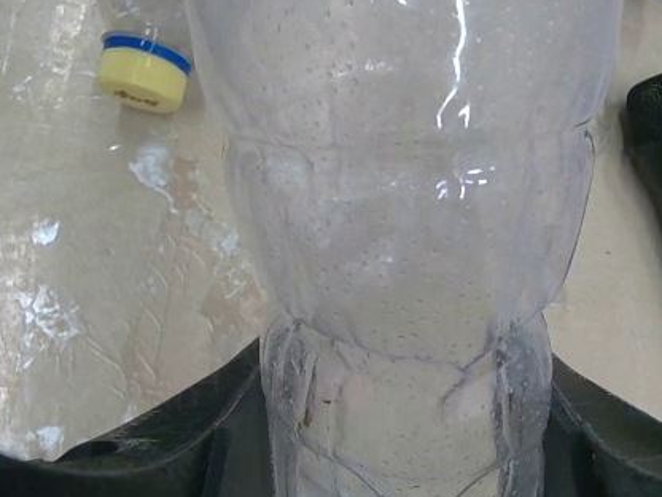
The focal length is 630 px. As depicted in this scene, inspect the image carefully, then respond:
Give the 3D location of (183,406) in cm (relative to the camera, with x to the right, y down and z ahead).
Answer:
(-2.1, 2.3, 9.4)

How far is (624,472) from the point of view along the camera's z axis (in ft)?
0.197

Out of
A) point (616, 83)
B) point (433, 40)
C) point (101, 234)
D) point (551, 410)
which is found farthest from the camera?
point (616, 83)

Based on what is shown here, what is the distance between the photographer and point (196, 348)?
26.0cm

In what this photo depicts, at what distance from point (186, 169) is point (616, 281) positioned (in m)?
0.213

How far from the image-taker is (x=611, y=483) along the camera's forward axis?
0.197 feet

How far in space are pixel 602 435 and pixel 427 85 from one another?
1.92 inches

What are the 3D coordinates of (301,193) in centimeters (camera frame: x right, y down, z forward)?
(-0.3, -0.6, 7.2)

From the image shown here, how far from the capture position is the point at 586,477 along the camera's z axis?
68mm

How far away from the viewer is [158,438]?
0.267ft

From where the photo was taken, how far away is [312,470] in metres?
0.087

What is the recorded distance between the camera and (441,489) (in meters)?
0.081

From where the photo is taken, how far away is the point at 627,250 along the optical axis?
30.7cm

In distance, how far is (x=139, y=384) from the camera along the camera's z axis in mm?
254

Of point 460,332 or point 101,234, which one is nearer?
point 460,332

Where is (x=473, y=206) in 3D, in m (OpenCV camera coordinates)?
(0.016, -0.005, 0.069)

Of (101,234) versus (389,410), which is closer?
(389,410)

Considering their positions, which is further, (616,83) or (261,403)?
(616,83)

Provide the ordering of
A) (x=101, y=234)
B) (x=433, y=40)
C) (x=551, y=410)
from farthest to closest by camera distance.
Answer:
1. (x=101, y=234)
2. (x=551, y=410)
3. (x=433, y=40)

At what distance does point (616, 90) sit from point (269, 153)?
296 mm
